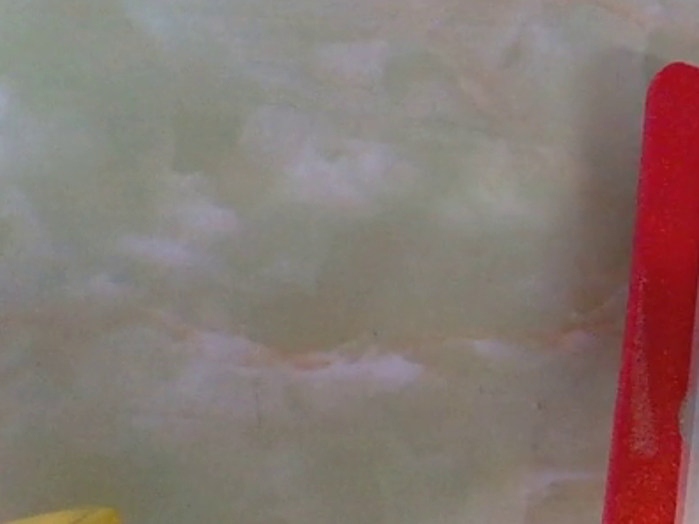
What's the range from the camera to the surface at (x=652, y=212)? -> 0.103 m
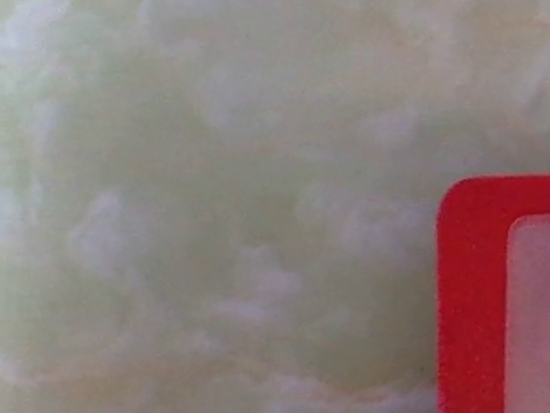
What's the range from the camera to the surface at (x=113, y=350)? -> 0.125 m
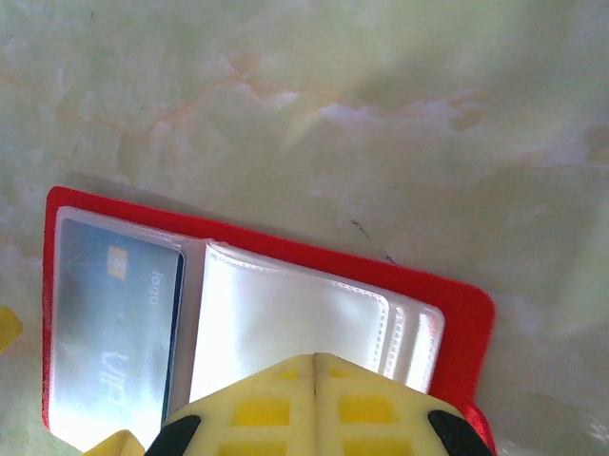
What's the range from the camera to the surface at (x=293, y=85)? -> 0.108 m
